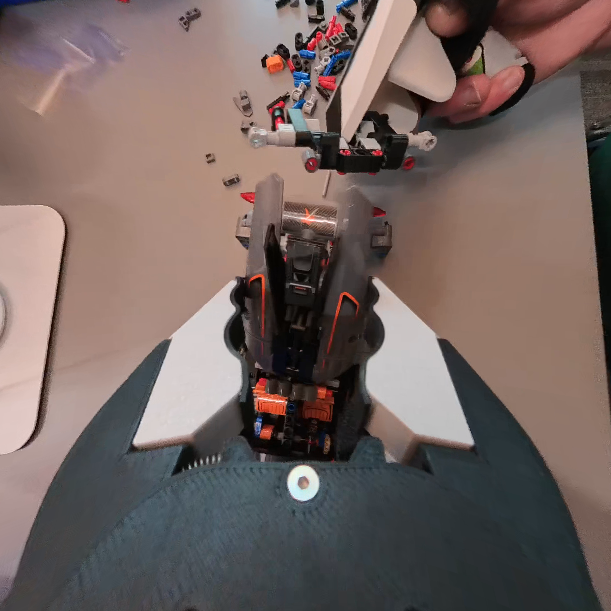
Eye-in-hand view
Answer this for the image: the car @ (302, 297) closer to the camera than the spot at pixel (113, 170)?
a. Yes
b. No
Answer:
a. Yes
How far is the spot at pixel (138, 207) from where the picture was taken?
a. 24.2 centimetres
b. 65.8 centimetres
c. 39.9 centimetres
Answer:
a. 24.2 centimetres
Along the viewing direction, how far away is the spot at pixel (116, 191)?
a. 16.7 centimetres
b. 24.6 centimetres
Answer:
b. 24.6 centimetres
